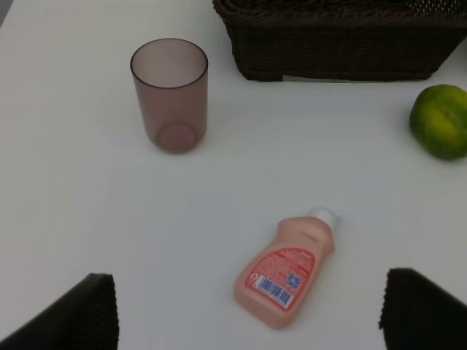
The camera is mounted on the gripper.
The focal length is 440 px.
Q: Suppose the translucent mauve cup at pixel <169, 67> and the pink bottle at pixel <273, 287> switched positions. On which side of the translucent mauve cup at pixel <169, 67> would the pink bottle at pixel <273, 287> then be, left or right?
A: left
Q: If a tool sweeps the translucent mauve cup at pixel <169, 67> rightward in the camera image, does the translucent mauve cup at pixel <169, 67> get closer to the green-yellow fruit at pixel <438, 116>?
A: yes
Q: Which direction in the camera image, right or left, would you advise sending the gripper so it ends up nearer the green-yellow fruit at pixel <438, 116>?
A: right
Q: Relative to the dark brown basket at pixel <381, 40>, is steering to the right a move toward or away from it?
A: toward
